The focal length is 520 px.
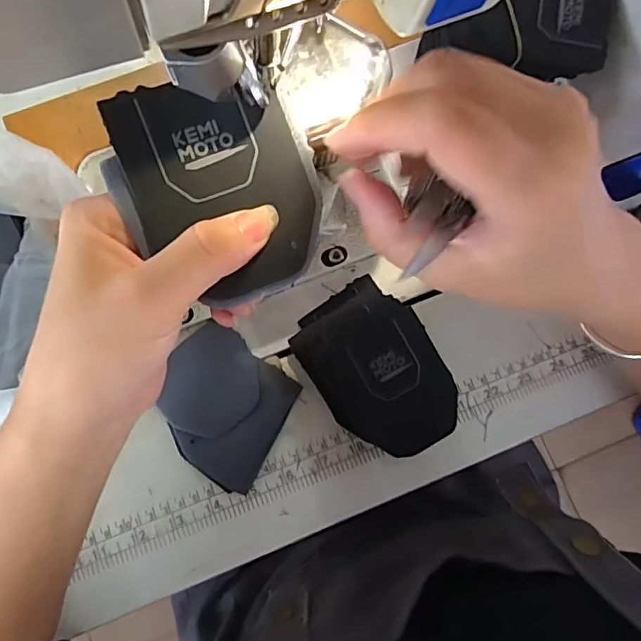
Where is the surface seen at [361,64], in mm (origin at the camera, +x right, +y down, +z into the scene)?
(15, -97, 199)

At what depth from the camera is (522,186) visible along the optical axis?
0.153 m

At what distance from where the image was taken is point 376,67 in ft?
0.649

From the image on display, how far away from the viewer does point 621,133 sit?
0.379 meters

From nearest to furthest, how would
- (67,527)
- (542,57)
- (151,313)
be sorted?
(151,313) < (67,527) < (542,57)

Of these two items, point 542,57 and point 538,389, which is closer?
point 542,57

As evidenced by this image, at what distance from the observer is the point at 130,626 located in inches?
39.22

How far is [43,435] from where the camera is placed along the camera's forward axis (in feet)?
0.580

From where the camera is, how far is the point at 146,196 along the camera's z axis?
185 mm

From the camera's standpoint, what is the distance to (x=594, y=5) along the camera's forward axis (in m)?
0.324

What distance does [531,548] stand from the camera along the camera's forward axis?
302 millimetres

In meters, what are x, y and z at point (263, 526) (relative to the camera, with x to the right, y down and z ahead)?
(-0.037, 0.134, 0.337)

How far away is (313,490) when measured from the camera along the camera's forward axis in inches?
13.51

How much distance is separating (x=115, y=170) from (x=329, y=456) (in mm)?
234

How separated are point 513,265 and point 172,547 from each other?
0.896ft

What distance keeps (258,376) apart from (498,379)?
0.543 ft

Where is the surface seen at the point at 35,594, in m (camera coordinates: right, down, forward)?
(-0.135, 0.129, 0.240)

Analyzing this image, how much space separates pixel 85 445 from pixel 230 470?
15.9cm

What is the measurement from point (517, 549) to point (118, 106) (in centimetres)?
30.4

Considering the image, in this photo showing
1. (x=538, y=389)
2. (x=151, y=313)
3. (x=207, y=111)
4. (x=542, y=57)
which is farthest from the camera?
(x=538, y=389)

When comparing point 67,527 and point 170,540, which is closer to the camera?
point 67,527

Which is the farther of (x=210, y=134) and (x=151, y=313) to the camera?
(x=210, y=134)

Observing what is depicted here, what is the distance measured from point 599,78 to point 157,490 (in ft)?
1.337
